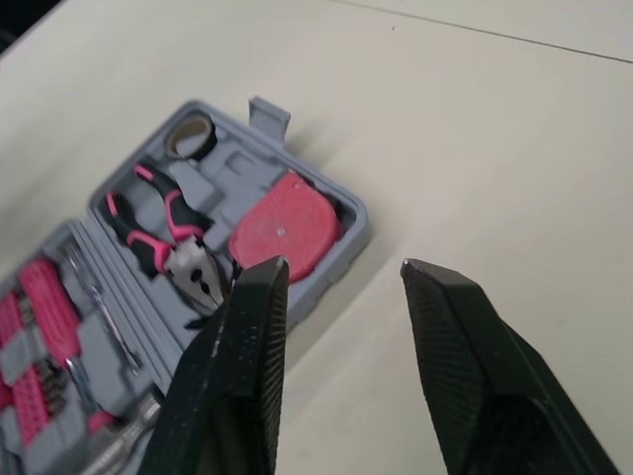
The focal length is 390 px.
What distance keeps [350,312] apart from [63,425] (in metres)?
0.17

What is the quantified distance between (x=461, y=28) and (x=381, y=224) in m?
0.15

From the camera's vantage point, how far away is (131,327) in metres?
0.24

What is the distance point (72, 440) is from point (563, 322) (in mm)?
250

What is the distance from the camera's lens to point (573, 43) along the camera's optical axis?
216mm

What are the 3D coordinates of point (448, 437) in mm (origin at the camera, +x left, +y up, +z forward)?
(-24, -36, 71)

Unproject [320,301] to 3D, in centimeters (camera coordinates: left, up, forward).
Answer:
(-0.1, -3.1, 20.4)

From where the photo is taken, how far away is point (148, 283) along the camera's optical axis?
0.24 m

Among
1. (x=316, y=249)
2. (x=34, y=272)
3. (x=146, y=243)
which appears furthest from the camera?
(x=34, y=272)

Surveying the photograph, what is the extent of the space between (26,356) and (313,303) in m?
0.20

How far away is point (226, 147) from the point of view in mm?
282

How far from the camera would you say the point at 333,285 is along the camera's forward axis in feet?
0.67

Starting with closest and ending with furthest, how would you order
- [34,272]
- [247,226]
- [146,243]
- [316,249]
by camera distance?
1. [316,249]
2. [247,226]
3. [146,243]
4. [34,272]

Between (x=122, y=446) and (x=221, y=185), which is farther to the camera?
(x=221, y=185)

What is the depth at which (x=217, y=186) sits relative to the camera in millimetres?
265

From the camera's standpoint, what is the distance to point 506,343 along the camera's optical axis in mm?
62

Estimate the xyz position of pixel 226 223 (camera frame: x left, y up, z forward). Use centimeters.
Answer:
(5.7, 1.1, 24.2)

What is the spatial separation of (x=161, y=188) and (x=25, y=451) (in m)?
0.18

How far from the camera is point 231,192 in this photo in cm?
25.7

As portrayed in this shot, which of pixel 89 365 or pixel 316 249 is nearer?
pixel 316 249

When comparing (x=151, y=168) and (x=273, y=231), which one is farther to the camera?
(x=151, y=168)

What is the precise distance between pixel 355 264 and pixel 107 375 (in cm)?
15.5

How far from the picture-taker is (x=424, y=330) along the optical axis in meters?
0.09
